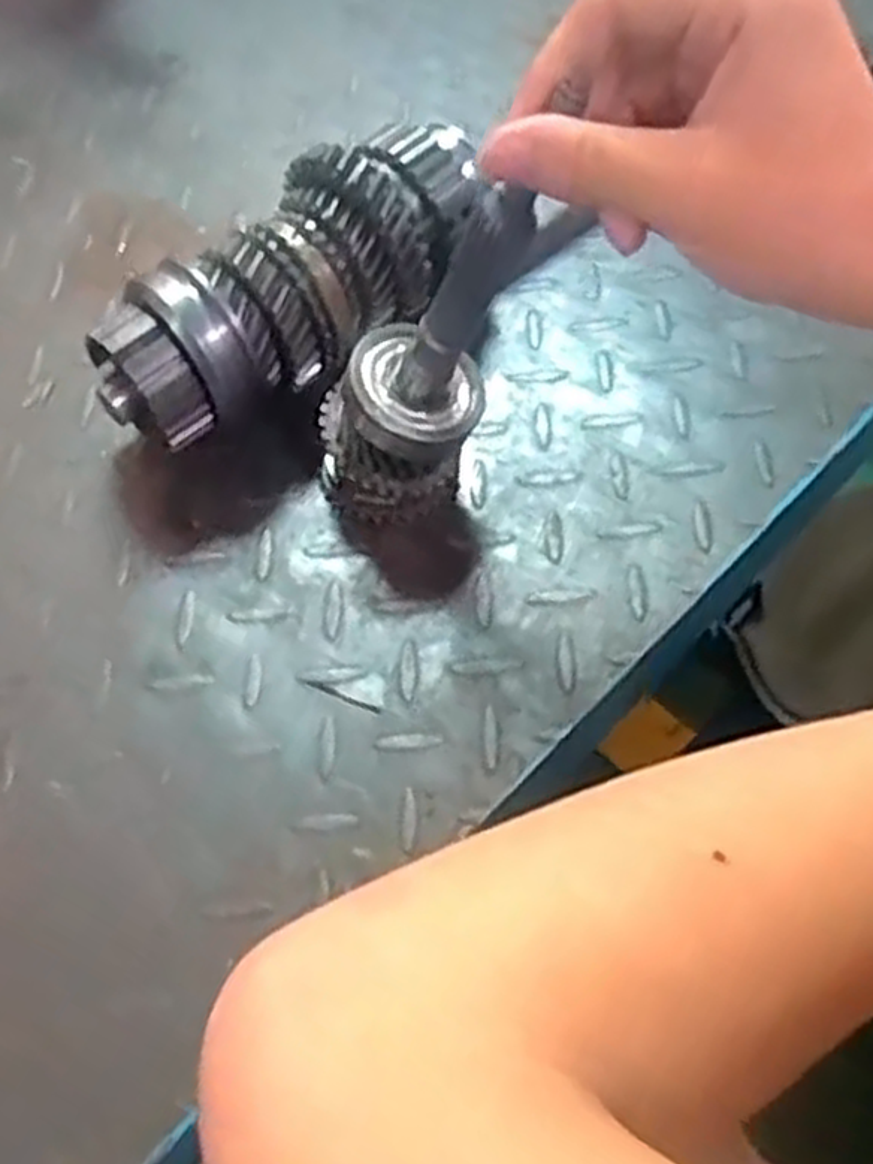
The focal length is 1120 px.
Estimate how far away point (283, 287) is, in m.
0.425
